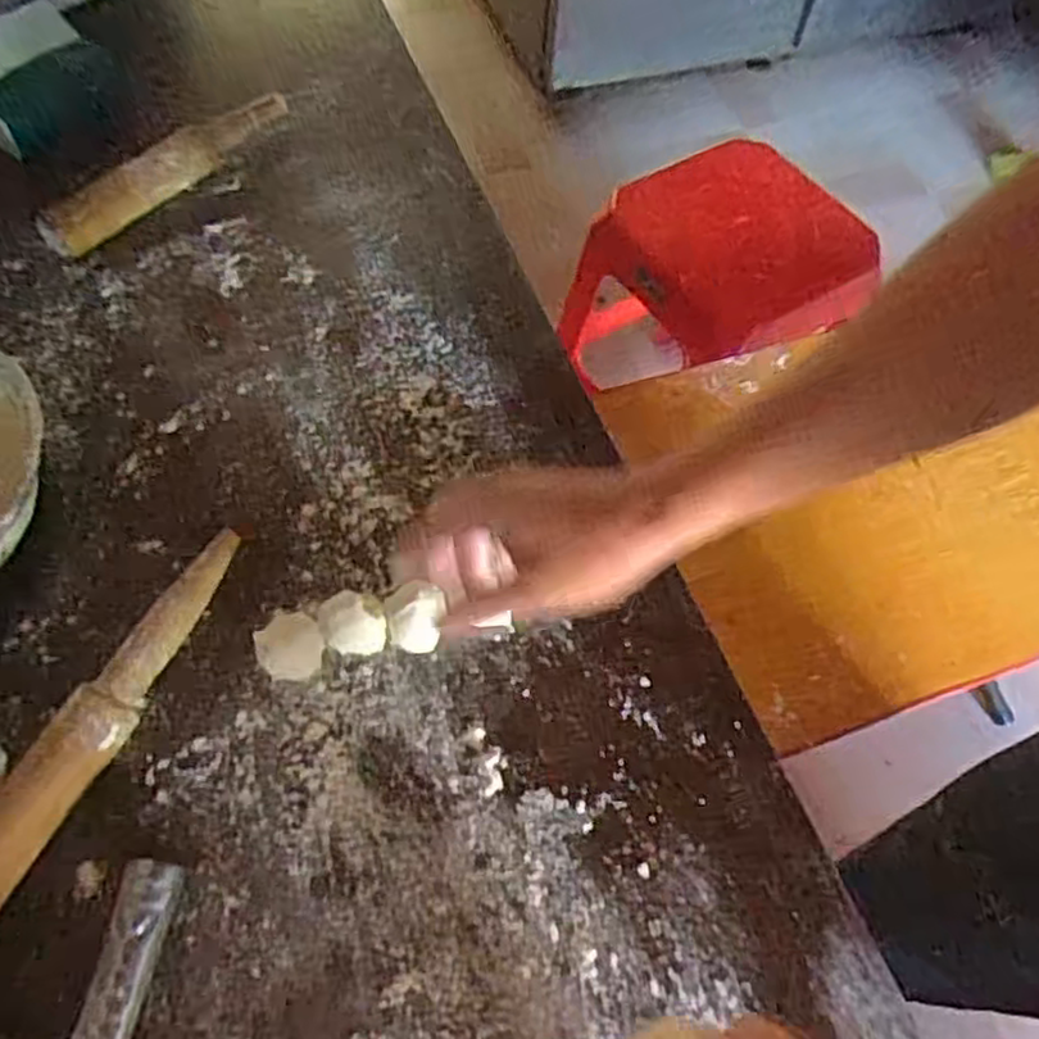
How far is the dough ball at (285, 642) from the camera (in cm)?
54.5
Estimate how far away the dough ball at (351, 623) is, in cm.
55.6
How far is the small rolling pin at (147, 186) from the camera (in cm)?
75.8
